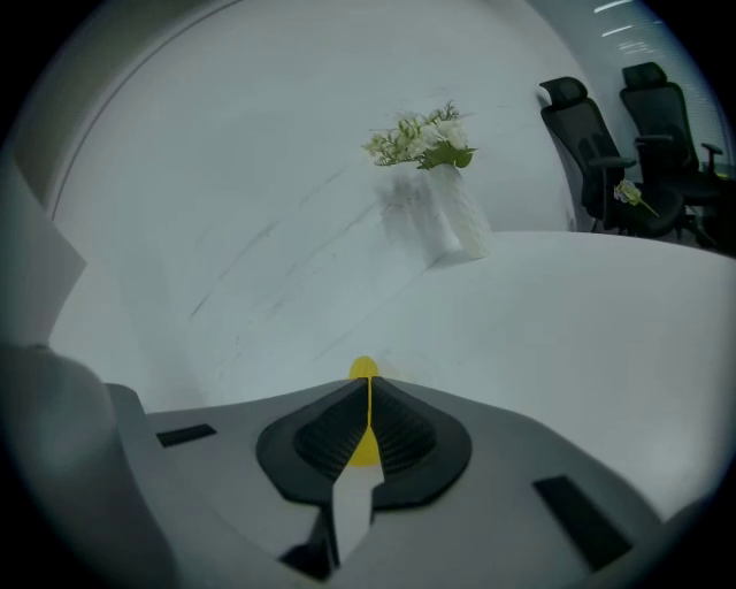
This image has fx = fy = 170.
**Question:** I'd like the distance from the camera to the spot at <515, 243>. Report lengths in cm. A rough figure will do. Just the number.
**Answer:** 30

